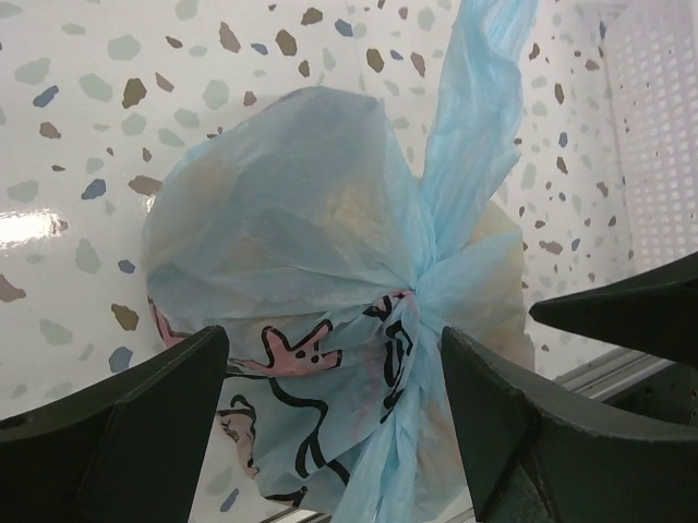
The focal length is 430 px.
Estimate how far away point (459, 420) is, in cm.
12.4
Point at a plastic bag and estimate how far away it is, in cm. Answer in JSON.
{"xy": [297, 236], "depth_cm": 19.6}
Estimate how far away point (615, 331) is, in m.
0.214
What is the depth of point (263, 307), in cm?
19.8
